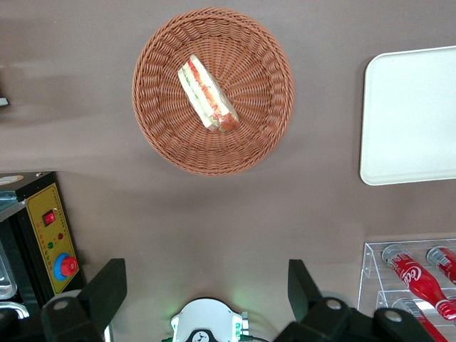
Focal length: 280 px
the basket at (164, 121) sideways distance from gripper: Left 11.7 cm.
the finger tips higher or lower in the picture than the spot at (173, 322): Higher.
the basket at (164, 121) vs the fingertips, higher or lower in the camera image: Higher.
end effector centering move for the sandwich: Left 2.4 cm; up 13.3 cm.
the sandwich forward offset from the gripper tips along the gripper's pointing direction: 31.4 cm.
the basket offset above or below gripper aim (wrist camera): Up 9.2 cm.
